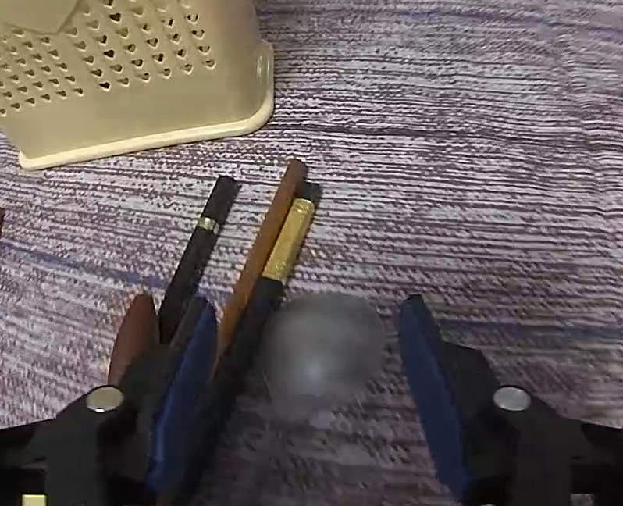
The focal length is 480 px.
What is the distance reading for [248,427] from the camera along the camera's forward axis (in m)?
0.139

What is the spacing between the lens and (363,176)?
0.575 feet

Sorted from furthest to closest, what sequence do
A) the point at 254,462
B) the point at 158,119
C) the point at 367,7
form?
the point at 367,7
the point at 158,119
the point at 254,462

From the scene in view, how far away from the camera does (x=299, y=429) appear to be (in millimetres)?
136

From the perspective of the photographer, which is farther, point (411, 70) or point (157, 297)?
point (411, 70)

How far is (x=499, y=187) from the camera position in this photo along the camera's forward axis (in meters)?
0.164

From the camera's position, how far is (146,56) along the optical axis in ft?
0.516

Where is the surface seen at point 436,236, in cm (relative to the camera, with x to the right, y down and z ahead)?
(4.2, -0.5, 15.9)

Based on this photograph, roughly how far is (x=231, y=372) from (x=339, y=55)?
150 mm

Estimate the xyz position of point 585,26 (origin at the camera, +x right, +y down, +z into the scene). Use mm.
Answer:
(143, -111, 197)

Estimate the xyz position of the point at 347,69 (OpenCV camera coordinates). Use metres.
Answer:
(0.016, -0.082, 0.205)

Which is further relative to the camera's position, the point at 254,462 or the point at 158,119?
the point at 158,119

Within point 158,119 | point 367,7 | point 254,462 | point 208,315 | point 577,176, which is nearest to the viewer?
point 208,315

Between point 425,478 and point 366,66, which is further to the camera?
point 366,66

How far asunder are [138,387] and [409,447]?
8.0 centimetres

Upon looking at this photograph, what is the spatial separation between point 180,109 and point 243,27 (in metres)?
0.044

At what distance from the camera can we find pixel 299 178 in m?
0.175

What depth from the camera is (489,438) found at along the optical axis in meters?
0.076

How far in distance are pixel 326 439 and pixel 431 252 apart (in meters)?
0.069

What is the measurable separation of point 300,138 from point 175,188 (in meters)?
0.055

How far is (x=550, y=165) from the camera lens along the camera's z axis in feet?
0.540

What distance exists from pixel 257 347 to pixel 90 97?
119 mm

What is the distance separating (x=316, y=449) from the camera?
133mm
